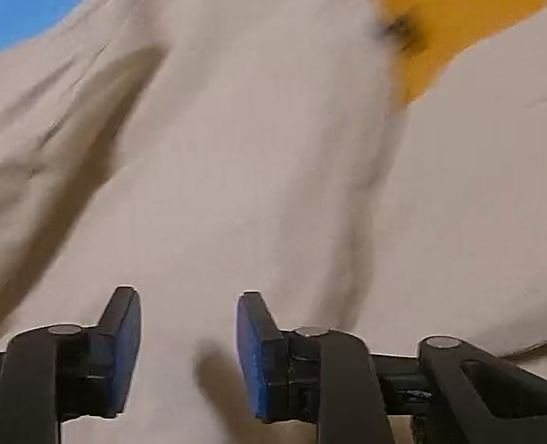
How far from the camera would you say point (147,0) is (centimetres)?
~34.6 cm.

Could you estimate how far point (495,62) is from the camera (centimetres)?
~24.0 cm.

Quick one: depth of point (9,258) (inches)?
~9.9 in.

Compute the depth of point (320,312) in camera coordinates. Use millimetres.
~209 mm.

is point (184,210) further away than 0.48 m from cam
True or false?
False.

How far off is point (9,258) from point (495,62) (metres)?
~0.232 m.

